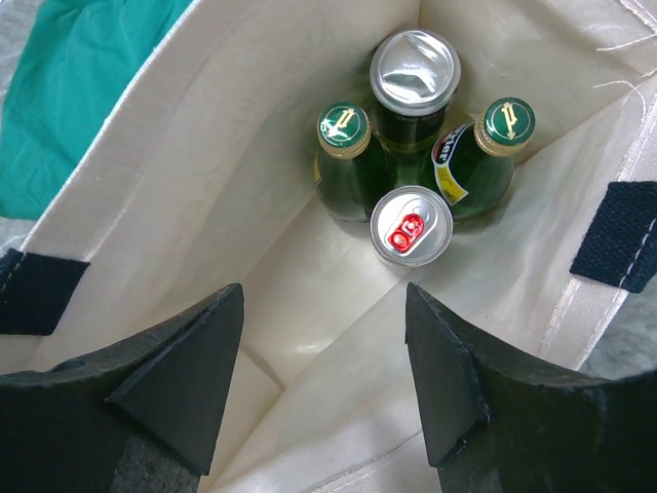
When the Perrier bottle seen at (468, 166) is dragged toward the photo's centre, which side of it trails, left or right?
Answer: Right.
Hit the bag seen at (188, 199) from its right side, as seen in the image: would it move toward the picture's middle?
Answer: No.
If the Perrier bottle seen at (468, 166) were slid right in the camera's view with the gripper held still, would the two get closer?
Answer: No.
